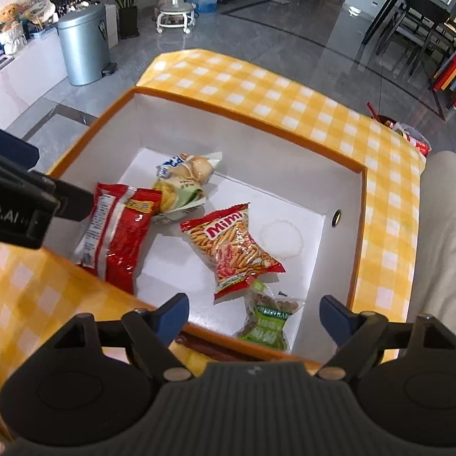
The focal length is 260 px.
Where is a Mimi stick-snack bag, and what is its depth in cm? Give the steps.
Pixel: (233, 246)
Opposite edges: (213, 212), (250, 285)
Size in the image = sqrt((250 - 213)**2 + (285 - 212)**2) = 82 px
True size ~ 8.9 cm
Depth = focal length * true size / size in the image = 260 * 8.9 / 82 = 28.2 cm
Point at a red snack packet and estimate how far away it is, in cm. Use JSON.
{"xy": [115, 232], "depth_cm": 24.7}
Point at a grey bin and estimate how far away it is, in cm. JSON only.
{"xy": [82, 44], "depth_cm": 74.5}
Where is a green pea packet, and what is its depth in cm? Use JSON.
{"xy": [270, 321], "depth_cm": 24.6}
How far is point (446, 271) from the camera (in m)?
0.454
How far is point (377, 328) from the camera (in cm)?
7.8
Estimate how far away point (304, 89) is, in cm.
50.0
